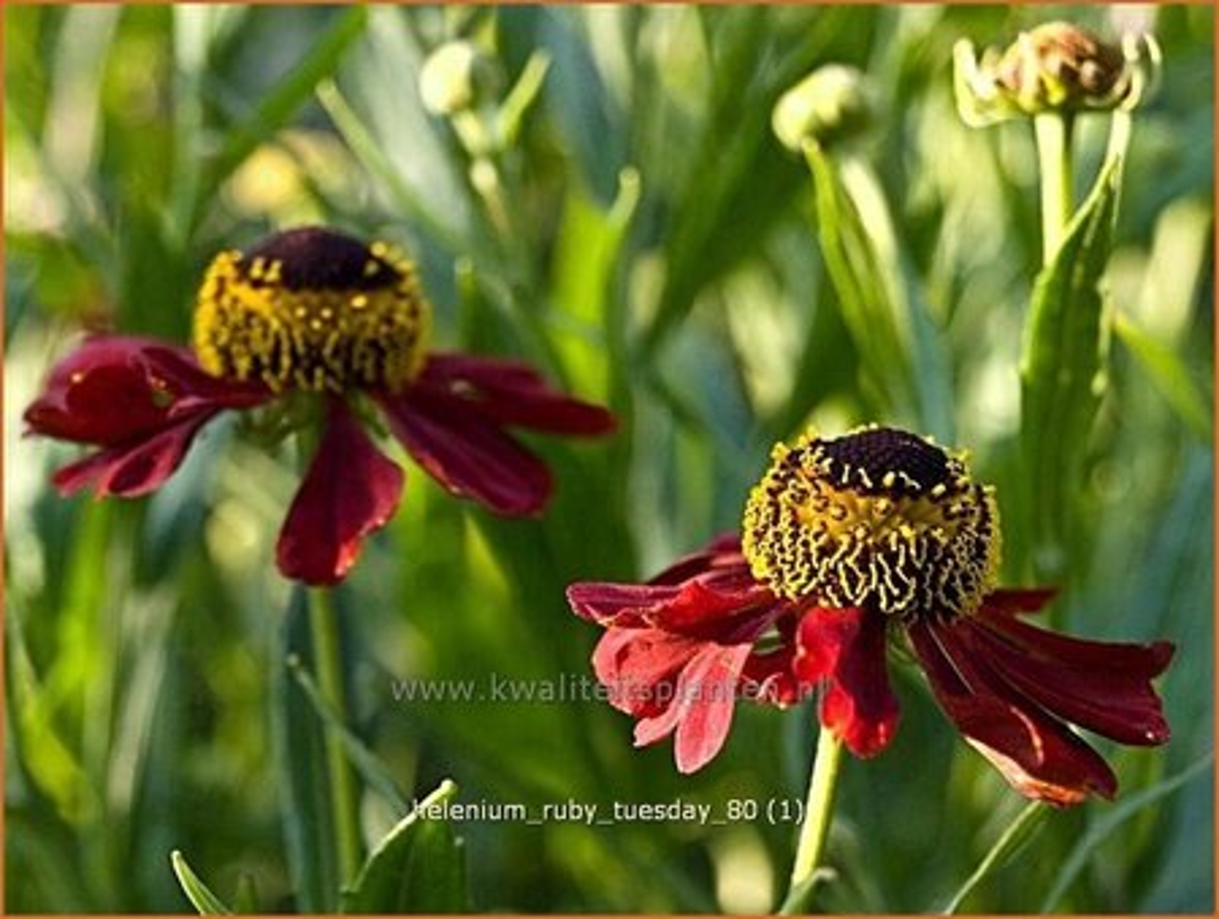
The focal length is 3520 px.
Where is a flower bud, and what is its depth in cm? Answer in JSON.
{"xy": [1052, 74], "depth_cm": 28.5}
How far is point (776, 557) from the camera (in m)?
0.26
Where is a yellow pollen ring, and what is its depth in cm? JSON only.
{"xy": [873, 532], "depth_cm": 26.2}
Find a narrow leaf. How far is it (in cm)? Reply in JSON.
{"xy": [1065, 367], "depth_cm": 28.9}
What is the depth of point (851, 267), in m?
0.30
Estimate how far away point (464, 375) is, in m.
0.32
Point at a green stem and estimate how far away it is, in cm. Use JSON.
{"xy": [334, 700], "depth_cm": 29.5}
